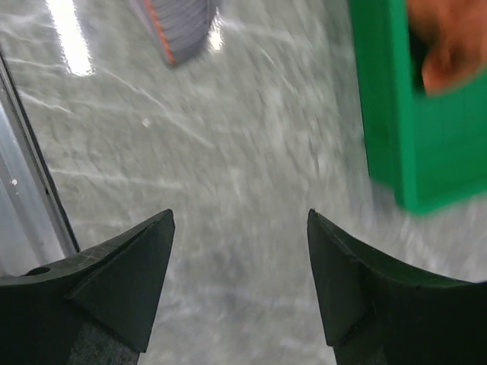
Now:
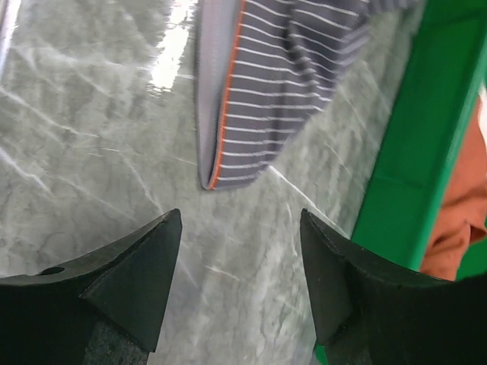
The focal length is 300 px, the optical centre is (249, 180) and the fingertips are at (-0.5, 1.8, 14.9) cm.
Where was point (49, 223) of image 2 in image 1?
[83, 133]
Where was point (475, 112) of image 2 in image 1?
out of view
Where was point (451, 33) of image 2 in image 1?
out of view
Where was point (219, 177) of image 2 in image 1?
[172, 51]
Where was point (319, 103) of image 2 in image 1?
out of view
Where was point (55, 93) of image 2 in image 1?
[36, 45]
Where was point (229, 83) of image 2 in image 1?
out of view
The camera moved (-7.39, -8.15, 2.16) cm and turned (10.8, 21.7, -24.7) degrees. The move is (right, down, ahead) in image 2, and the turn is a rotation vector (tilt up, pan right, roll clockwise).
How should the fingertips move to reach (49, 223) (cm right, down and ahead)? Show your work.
Match in image 1: (83, 133)
Lens distortion: small
Corrected for the turn = (83, 133) rotated by (-10.8, -21.7, 24.7) degrees = (-60, 70)
Parallax in y = 70 − 223 = -153 px
Pixels from centre = 70 − 180 = -110 px
Depth = (focal length × move down − pixels from centre × move ahead) / parallax = (300 × (-8.15) − (-110) × 2.16) / (-153) = (-2445 − (-237.6)) / (-153) = -2207.4 / (-153) = 14.4 cm
Right of the camera = (x − centre x) × depth / focal length = (49 − 249) × 14.4 / 300 = -9.6 cm
Down from the camera = (y − centre y) × depth / focal length = (223 − 180) × 14.4 / 300 = 2.1 cm
Offset = (right, down, depth) − fingertips = (-9.6, 2.1, 14.4) − (-0.5, 1.8, 14.9) = (-9.1, 0.3, -0.5) cm
Would closing now pinch that exact spot? no
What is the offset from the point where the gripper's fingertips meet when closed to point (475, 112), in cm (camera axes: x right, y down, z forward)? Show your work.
Match in image 1: out of view, so can't triangulate
Depth by eye ≈ 25.5 cm
Right of the camera ≈ 19.5 cm
Down from the camera ≈ -5.9 cm
Offset = (right, down, depth) − fingertips = (19.5, -5.9, 25.5) − (-0.5, 1.8, 14.9) = (20.0, -7.7, 10.6) cm
Would closing now pinch that exact spot? no
